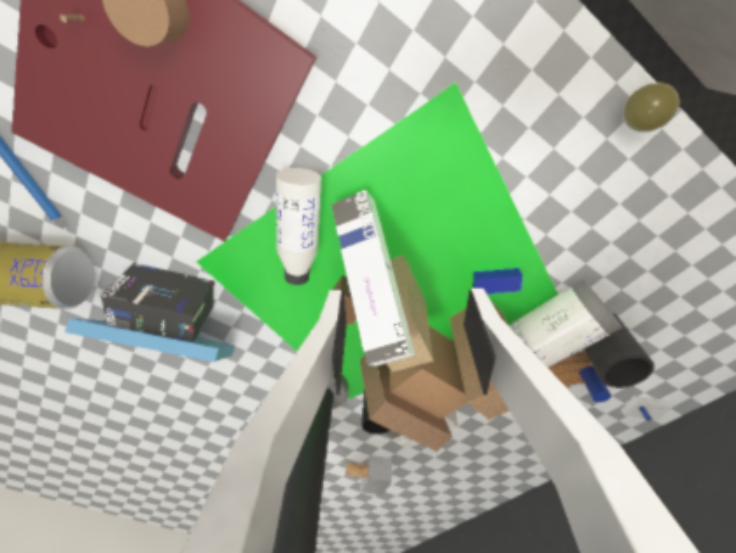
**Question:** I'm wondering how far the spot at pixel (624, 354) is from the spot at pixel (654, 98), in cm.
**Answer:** 28

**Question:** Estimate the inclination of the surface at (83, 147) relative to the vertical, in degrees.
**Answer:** 90

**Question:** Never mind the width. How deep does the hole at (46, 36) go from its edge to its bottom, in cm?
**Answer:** 1

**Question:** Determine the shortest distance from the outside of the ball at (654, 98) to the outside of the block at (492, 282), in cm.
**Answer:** 18

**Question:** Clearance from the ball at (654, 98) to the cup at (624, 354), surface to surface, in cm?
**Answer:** 24

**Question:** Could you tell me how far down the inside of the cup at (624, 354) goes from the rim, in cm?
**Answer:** 7

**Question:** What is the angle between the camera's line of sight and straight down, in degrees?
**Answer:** 36

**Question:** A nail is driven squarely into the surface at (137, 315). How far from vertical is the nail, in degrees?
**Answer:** 0

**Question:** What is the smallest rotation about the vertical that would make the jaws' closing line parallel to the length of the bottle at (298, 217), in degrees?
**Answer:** 81

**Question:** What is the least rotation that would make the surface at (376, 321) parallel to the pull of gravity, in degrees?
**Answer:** 37

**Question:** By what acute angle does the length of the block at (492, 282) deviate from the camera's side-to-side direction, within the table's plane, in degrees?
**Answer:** 8

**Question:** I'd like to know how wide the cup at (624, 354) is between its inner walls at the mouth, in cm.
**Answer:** 5

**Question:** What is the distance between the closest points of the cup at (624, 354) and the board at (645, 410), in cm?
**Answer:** 16

